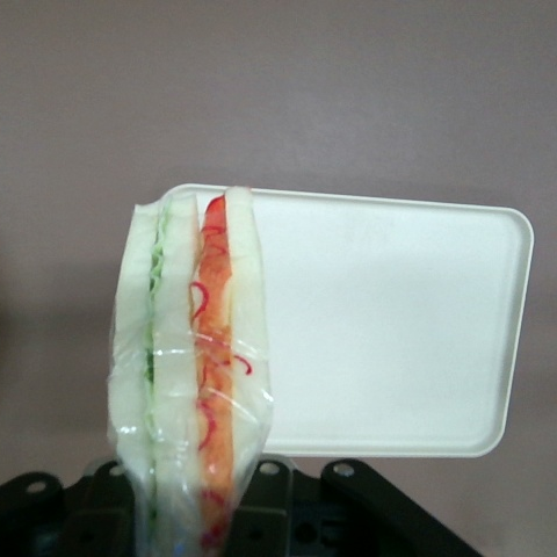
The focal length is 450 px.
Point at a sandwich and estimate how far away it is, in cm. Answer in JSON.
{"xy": [190, 371], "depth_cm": 11.9}
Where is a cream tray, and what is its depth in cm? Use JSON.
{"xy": [393, 325], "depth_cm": 46.1}
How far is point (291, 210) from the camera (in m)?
0.436
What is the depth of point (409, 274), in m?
0.455
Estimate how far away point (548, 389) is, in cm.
48.8
